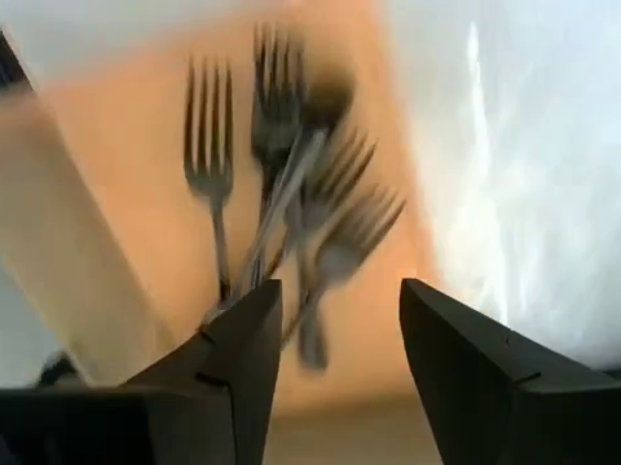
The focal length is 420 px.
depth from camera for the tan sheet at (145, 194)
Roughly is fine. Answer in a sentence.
In this image, the depth of the tan sheet at (145, 194) is roughly 24 centimeters.
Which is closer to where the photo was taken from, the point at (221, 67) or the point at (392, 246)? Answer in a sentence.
Measured from the camera, the closer of the point at (221, 67) and the point at (392, 246) is the point at (221, 67).
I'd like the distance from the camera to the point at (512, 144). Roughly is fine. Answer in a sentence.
The estimated depth of the point at (512, 144) from the camera is 21 centimeters.
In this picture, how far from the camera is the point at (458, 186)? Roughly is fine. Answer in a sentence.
The camera sees the point at (458, 186) at a depth of 22 centimeters.
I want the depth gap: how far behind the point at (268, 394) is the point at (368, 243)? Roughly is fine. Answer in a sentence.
Along the optical axis, the point at (368, 243) is offset behind the point at (268, 394) by 15 centimeters.
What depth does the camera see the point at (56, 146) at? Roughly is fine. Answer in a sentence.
The z-distance from the camera to the point at (56, 146) is 24 centimeters.
